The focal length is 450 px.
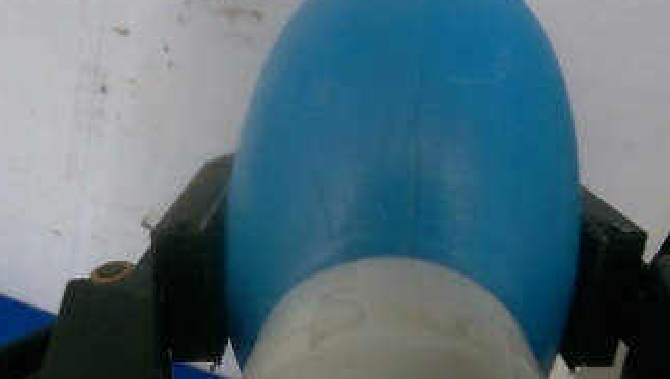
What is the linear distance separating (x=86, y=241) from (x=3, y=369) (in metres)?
0.218

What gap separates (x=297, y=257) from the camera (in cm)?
7.1

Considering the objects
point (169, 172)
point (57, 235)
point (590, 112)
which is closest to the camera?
point (590, 112)

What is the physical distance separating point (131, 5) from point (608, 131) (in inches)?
9.20

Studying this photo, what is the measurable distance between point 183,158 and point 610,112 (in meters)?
0.210

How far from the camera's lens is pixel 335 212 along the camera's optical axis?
0.070 metres

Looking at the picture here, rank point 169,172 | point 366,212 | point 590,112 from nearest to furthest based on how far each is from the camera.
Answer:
point 366,212, point 590,112, point 169,172

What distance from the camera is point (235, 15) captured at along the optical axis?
8.17 inches

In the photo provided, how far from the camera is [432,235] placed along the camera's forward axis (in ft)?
0.224

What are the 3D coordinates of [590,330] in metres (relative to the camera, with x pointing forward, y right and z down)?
(0.079, 0.044, 0.025)

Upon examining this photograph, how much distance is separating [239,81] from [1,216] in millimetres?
170

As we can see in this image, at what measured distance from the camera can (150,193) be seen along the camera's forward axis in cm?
24.6

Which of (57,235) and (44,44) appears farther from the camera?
(57,235)

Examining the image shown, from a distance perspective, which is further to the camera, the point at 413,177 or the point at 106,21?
the point at 106,21

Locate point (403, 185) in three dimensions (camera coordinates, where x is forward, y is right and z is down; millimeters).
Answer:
(69, 10, -1)

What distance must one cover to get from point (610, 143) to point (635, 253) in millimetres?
160

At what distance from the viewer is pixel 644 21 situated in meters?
0.191

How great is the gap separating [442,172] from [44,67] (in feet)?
0.775

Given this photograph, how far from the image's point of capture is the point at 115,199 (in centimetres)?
25.0

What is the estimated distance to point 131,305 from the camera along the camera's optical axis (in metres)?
0.065

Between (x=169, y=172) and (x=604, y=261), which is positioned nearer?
(x=604, y=261)

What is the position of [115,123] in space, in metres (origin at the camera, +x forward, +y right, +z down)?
(0.233, -0.115, -0.035)

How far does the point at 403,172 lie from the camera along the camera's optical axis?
7.0 centimetres
